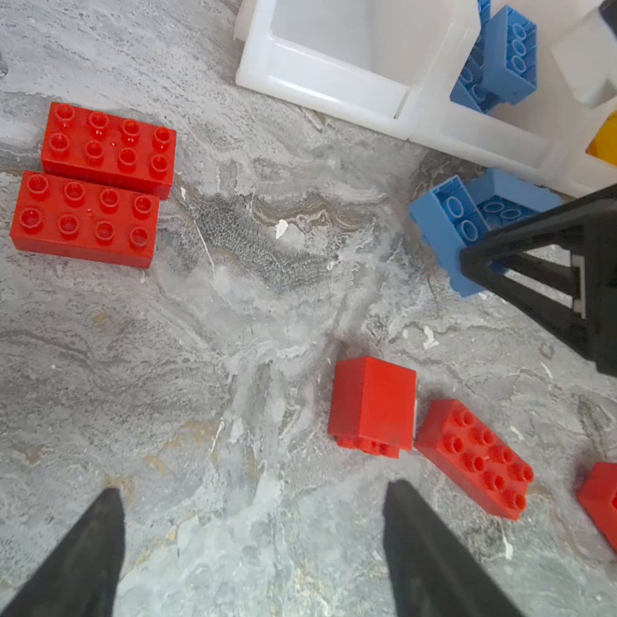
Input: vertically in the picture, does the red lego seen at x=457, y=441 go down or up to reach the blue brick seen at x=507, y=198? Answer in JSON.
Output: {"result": "up"}
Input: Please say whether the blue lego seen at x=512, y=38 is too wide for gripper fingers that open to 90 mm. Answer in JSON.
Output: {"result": false}
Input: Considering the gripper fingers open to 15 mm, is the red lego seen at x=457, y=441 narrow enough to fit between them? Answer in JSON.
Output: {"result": false}
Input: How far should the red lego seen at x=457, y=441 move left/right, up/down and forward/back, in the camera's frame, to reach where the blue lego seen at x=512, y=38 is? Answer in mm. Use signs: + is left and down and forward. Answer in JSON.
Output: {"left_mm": -78, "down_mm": -252, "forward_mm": 77}
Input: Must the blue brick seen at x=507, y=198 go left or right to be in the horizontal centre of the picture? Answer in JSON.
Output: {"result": "left"}
